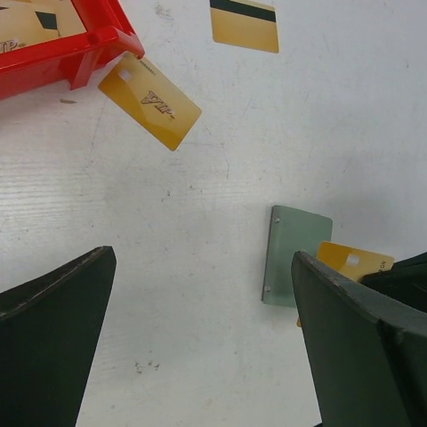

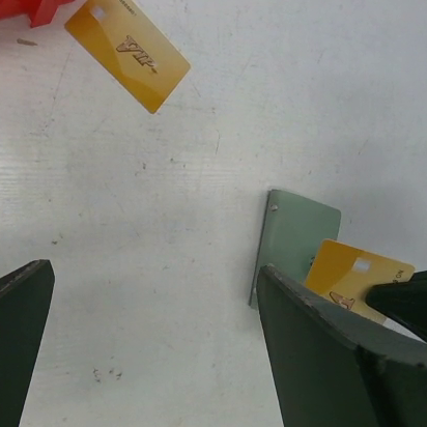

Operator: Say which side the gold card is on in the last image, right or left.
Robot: left
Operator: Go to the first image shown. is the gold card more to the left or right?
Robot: left
